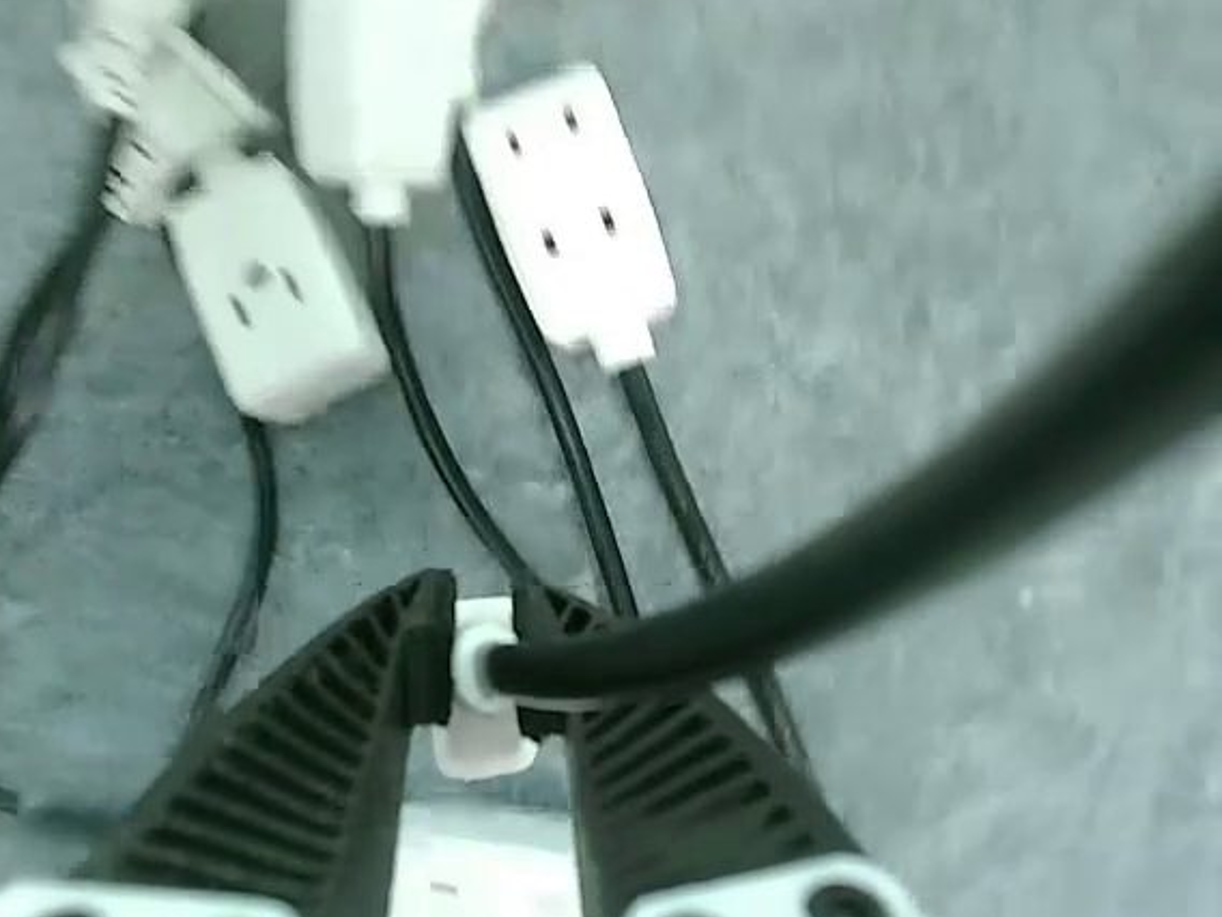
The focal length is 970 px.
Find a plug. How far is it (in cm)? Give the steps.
Location: (556, 164)
Edges: (526, 89), (631, 365)
Size in pixels = √((631 - 526)² + (365 - 89)²) = 295 px
Physical size ≈ 5.8 cm
Depth = focal length × physical size / size in pixels = 970 × 5.8 / 295 = 19.1 cm
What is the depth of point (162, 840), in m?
0.080
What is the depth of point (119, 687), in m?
0.212
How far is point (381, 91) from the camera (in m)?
0.189
